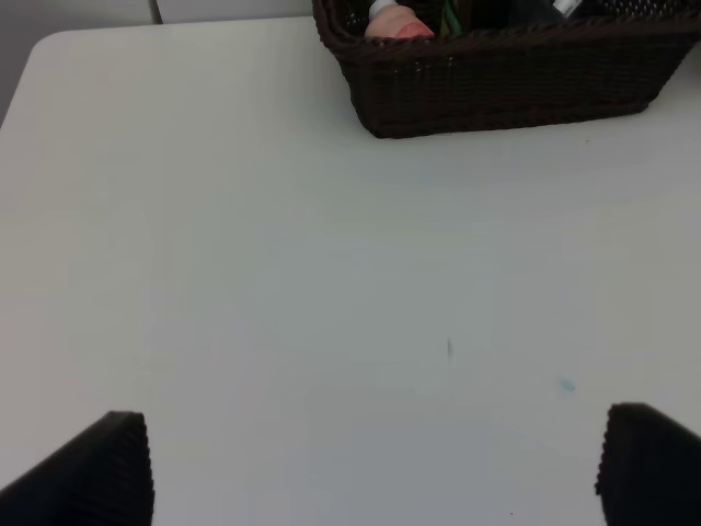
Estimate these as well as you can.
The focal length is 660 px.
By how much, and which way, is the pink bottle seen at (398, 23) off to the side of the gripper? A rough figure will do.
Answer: Roughly 3 centimetres to the right for the pink bottle seen at (398, 23).
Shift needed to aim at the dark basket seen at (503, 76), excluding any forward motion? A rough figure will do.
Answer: 10 centimetres to the right and 2 centimetres up.
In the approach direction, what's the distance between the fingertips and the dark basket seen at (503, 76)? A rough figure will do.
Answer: I'd say 37 centimetres.
